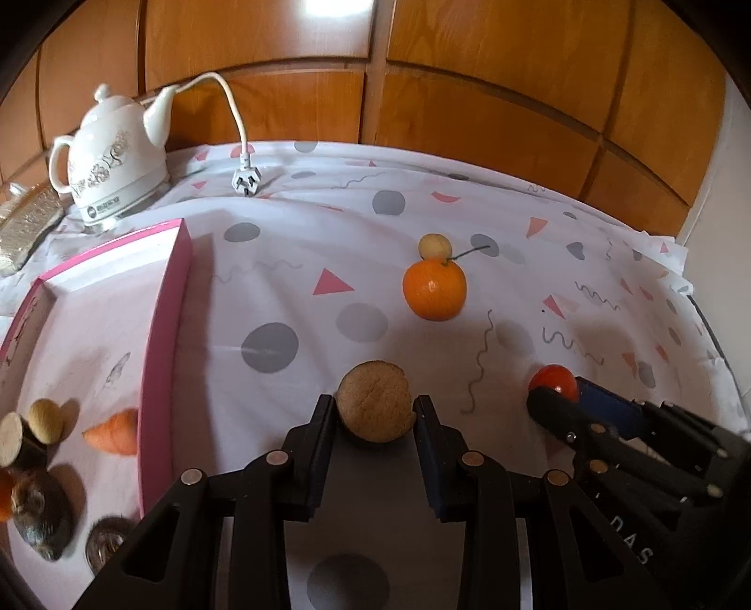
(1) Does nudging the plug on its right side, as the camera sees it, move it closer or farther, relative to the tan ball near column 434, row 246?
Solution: Farther.
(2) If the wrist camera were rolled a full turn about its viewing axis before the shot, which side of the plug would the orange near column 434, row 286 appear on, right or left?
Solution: Right.
